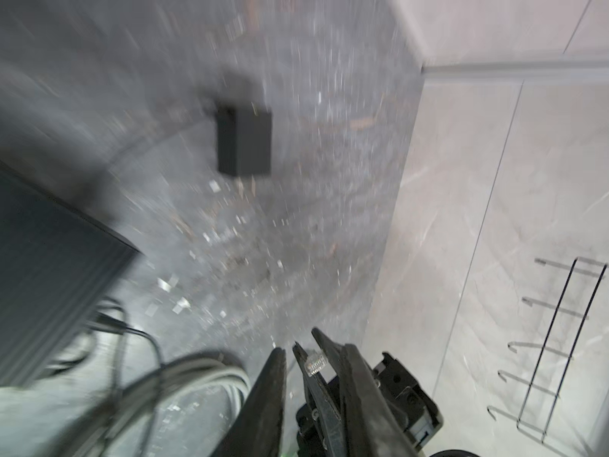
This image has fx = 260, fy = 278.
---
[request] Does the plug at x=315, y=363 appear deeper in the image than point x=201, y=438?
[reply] No.
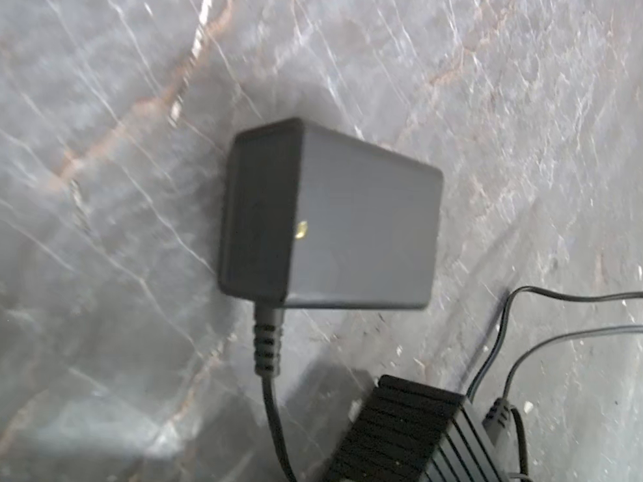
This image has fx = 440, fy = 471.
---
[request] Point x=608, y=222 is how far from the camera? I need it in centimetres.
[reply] 31.0 centimetres.
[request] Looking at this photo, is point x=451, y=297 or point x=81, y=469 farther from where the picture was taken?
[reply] Point x=451, y=297.
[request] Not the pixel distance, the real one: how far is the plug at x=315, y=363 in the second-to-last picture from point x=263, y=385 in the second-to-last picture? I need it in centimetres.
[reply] 10.5 centimetres.
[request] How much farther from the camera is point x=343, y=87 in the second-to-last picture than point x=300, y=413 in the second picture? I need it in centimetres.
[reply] 18.8 centimetres.
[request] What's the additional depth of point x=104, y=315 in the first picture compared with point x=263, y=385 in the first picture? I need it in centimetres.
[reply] 8.8 centimetres.
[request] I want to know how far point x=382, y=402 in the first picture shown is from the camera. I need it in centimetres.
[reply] 6.7 centimetres.
